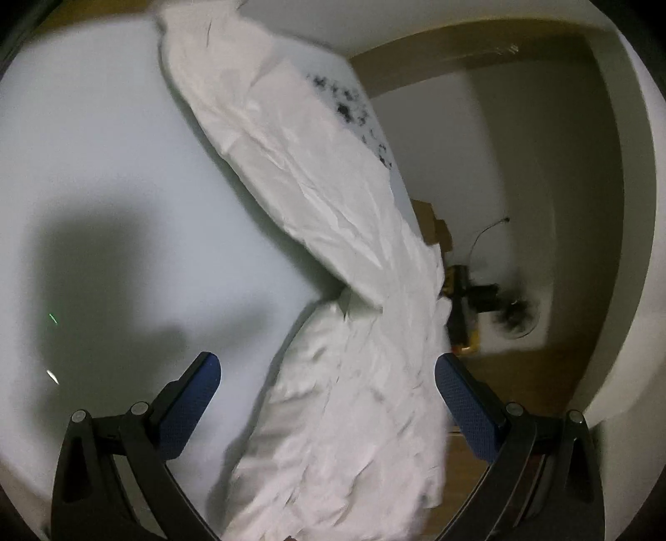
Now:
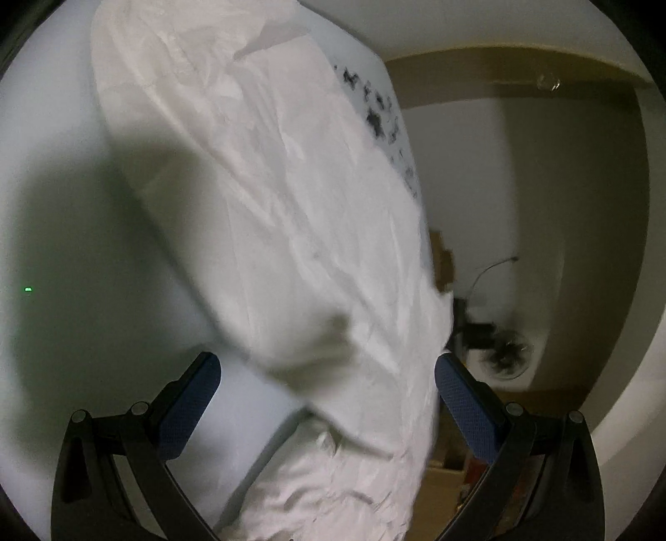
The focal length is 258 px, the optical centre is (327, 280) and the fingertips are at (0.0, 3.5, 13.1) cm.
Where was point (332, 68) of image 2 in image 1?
[306, 80]
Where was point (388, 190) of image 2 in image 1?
[358, 158]
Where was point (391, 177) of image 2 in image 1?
[359, 149]
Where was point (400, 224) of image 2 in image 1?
[370, 181]
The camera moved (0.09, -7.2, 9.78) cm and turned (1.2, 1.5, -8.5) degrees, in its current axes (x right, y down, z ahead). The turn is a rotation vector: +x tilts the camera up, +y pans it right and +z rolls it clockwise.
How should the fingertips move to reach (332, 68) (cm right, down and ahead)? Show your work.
In image 1: (306, 80)
Lens distortion: too large to triangulate
Depth by eye ≈ 18.2 cm
Right of the camera ≈ 0.5 cm
Down from the camera ≈ -20.1 cm
From the fingertips = (right, down, depth) − fingertips = (0.5, -20.1, 18.2) − (0.0, 3.5, 13.1) = (0.5, -23.6, 5.1) cm
Between the fingers? no
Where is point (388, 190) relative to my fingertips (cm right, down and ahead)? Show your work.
In image 1: (358, 158)
Lens distortion: too large to triangulate
Depth by eye ≈ 25.1 cm
Right of the camera ≈ 6.3 cm
Down from the camera ≈ -9.4 cm
From the fingertips = (right, down, depth) − fingertips = (6.3, -9.4, 25.1) − (0.0, 3.5, 13.1) = (6.3, -12.9, 12.0) cm
Between the fingers? no
